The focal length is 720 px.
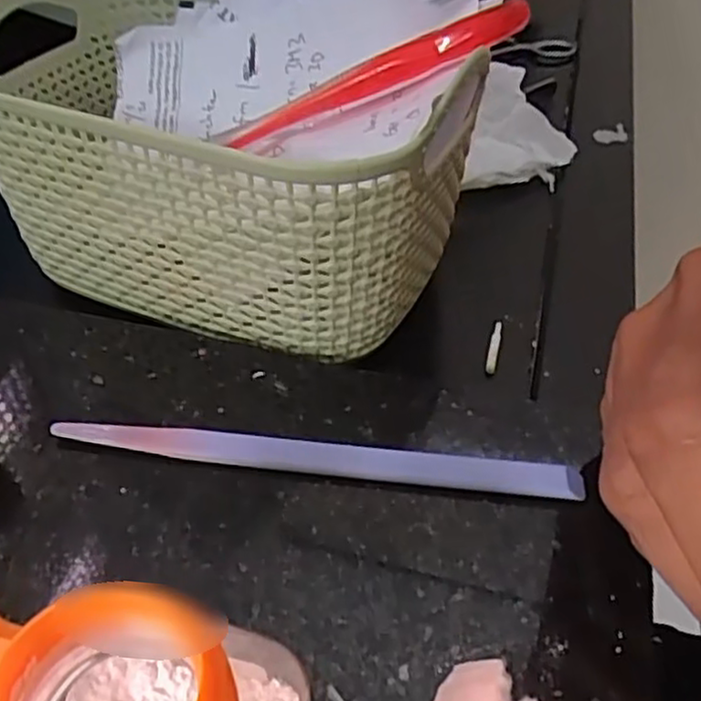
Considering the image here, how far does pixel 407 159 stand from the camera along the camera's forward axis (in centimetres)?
18.9

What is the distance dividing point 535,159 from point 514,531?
8.40 inches

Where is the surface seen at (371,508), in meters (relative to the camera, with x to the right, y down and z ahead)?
(0.005, 0.040, 0.180)

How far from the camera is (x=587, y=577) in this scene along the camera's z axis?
0.182 metres

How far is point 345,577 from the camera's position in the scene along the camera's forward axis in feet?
0.544

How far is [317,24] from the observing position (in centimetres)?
26.3

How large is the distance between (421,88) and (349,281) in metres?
0.066

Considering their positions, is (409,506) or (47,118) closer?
(409,506)

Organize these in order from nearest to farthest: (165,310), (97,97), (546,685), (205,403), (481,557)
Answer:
1. (546,685)
2. (481,557)
3. (205,403)
4. (165,310)
5. (97,97)

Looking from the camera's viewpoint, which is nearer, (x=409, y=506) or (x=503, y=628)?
(x=503, y=628)

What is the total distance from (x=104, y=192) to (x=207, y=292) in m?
0.043

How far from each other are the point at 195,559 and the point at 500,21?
6.83 inches

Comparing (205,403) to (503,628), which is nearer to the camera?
(503,628)

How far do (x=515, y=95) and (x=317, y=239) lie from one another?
205 mm

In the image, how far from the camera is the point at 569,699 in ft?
0.479

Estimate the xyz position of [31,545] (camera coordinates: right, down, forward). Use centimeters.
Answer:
(-7.8, 4.8, 17.1)

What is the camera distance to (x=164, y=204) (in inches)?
8.31

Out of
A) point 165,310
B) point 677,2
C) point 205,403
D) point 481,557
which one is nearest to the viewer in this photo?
point 481,557

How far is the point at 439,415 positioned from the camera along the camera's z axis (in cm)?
20.4

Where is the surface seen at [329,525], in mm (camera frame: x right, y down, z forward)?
(-5, 43, 177)

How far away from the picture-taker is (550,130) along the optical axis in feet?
1.132

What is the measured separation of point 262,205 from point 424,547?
0.322 feet

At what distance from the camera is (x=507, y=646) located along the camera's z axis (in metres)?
0.154
